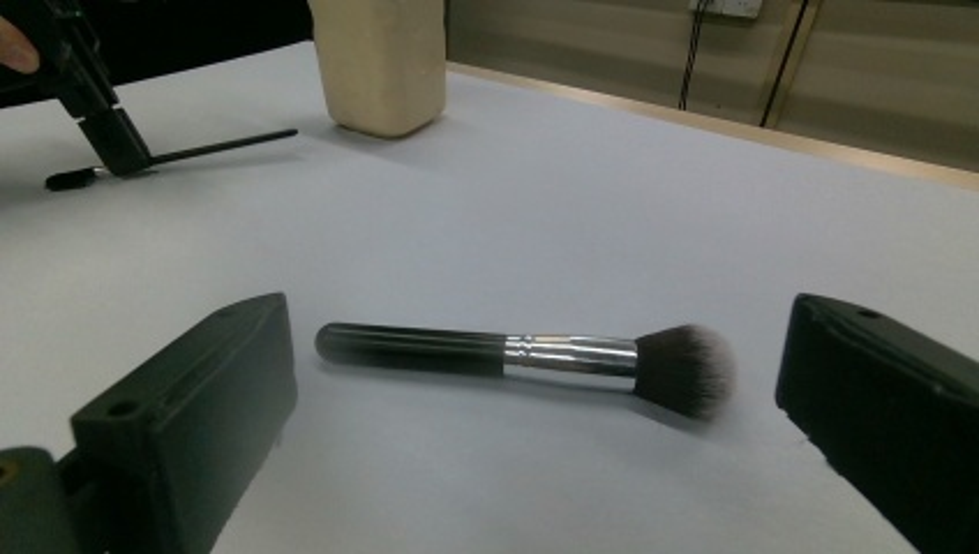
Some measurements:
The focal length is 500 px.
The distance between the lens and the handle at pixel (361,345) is 0.204 meters.
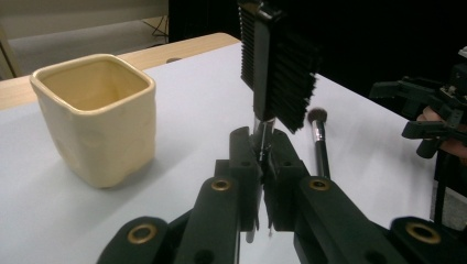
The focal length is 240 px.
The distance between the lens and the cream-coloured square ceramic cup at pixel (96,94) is 0.262 meters.
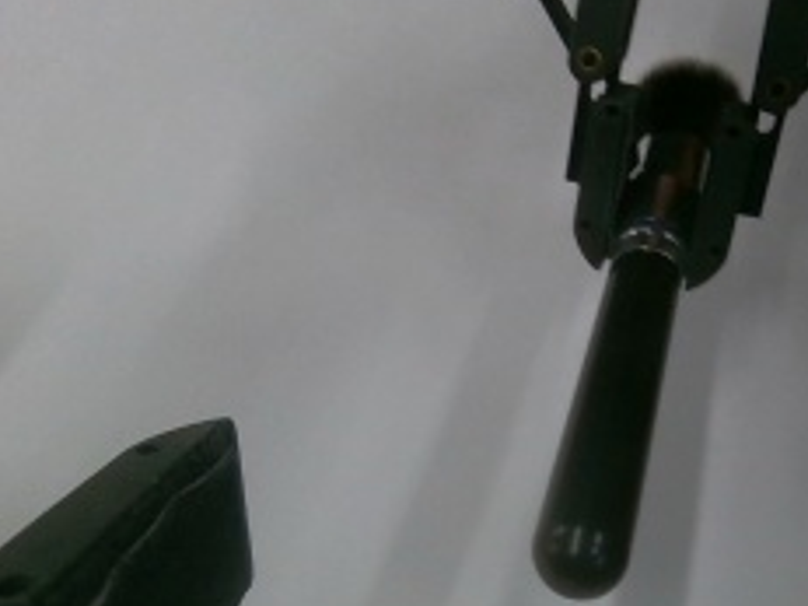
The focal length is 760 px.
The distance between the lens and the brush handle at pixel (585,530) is 0.121 meters.
